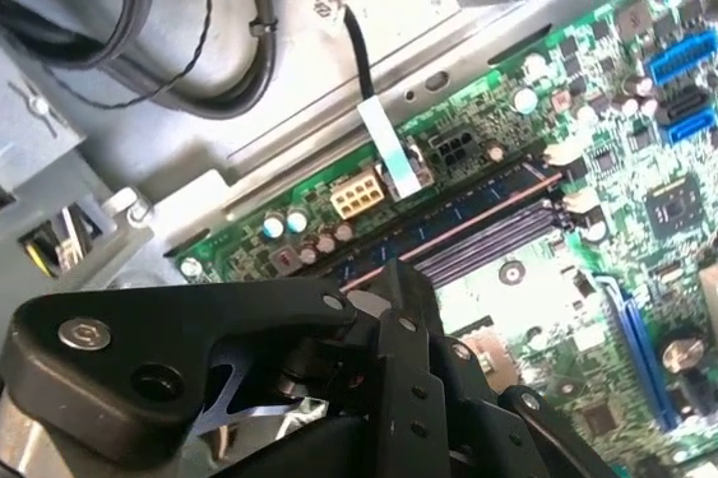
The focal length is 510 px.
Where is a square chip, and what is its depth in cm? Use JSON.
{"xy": [674, 204], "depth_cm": 20.9}
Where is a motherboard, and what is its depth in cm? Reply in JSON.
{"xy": [597, 223], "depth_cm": 21.0}
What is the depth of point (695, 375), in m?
0.250
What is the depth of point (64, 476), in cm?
6.2
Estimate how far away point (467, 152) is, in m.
0.183
